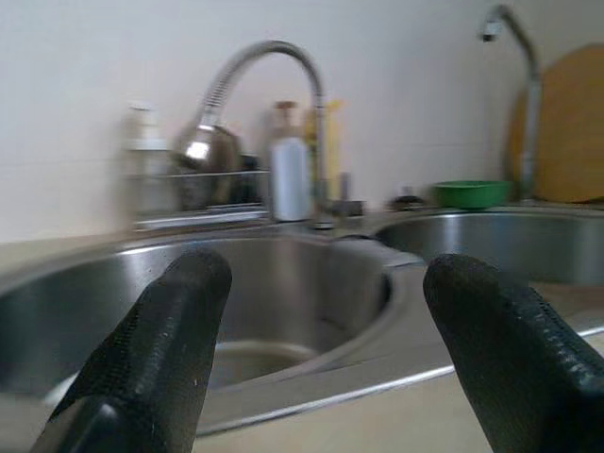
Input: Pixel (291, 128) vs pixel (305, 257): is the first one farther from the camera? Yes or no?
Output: yes
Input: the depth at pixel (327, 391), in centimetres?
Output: Roughly 16.6cm from the viewpoint.
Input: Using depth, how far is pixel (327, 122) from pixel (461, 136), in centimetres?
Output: Somewhere around 34.0cm.
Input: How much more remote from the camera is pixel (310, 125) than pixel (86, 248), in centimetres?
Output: Pixel (310, 125) is 13.5cm farther back.
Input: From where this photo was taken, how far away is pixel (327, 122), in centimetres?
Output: Approximately 63.7cm.
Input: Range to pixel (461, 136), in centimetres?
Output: Roughly 80.7cm.
